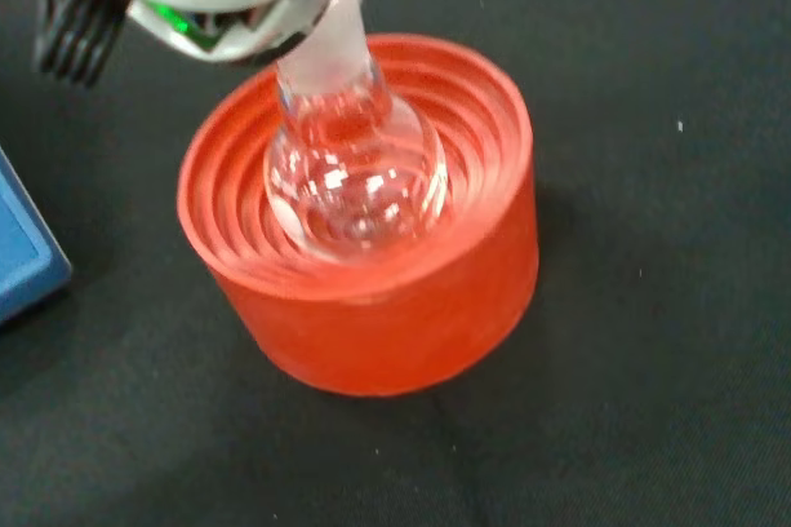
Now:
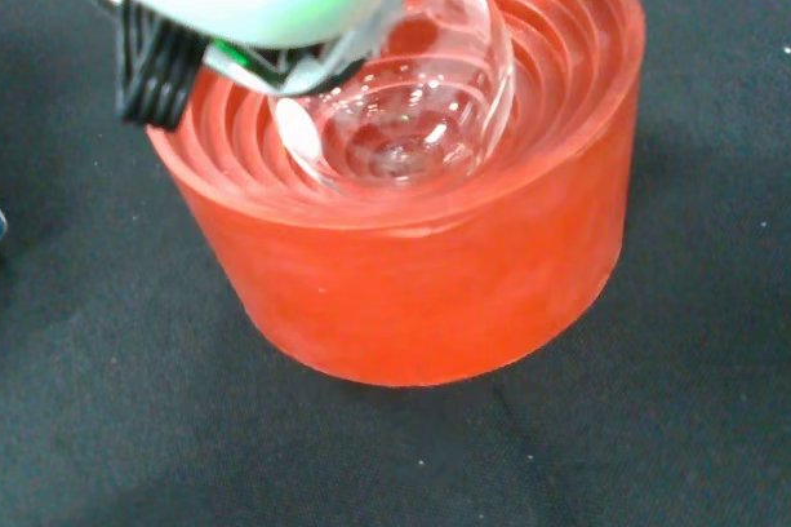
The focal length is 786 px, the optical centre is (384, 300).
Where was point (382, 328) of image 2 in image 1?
[347, 356]
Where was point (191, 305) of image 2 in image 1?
[212, 331]
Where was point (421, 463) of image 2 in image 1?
[377, 451]
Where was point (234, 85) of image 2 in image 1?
[242, 173]
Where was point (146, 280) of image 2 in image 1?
[178, 311]
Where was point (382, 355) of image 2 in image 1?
[349, 374]
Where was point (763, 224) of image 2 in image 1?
[640, 272]
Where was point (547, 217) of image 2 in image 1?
[458, 282]
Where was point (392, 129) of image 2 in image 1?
[359, 208]
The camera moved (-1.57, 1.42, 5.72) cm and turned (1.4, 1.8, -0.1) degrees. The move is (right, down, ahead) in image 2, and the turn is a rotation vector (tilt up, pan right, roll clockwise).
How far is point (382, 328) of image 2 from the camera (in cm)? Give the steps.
In image 1: (347, 356)
Lens distortion: small
Corrected for the turn = (347, 356) rotated by (-1.4, -1.8, 0.1) degrees = (322, 375)
Disparity in x = 322 - 382 = -60 px
Pixels from centre = 322 - 384 = -62 px
Depth = (focal length * move right - pixels from centre * move ahead) / disparity = (786 * (-1.57) - (-62) * 5.72) / (-60) = (-1234.02 - (-354.64)) / (-60) = -879.38 / (-60) = 14.7 cm
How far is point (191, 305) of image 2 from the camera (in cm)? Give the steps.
In image 1: (212, 331)
Lens distortion: small
Corrected for the turn = (212, 331) rotated by (-1.4, -1.8, 0.1) degrees = (186, 350)
Disparity in y = 350 - 305 = 45 px
Pixels from centre = 350 - 300 = 50 px
Depth = (focal length * move down - pixels from centre * move ahead) / disparity = (786 * 1.42 - 50 * 5.72) / 45 = (1116.12 - 286) / 45 = 830.12 / 45 = 18.4 cm
